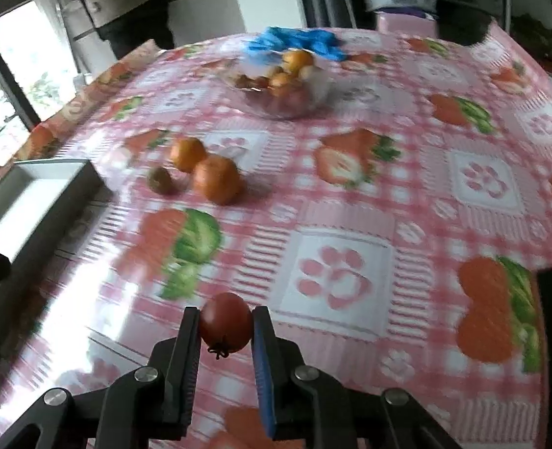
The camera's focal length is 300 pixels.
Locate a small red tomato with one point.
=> <227, 322>
